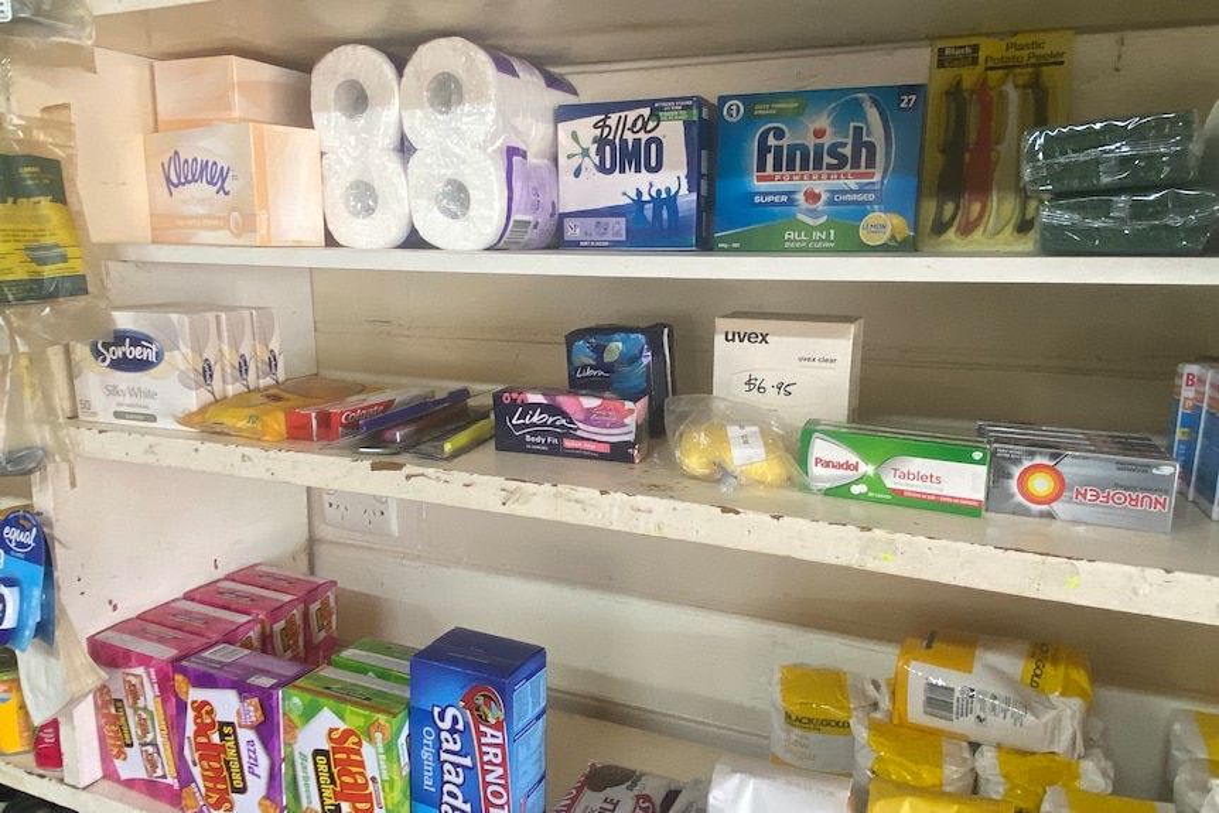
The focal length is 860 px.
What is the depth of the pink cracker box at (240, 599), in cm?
110.8
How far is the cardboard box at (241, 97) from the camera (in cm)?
96.8
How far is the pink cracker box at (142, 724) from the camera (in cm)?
100.3
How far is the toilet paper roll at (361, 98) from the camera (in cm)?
90.6
